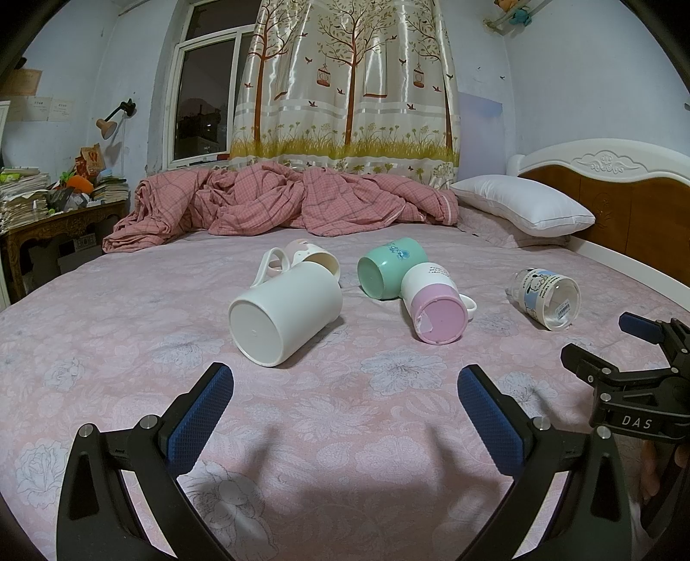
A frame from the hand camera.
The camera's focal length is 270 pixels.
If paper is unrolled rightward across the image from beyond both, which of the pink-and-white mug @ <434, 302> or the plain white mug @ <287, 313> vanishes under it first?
the plain white mug
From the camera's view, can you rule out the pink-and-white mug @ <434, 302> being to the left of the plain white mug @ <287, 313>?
yes
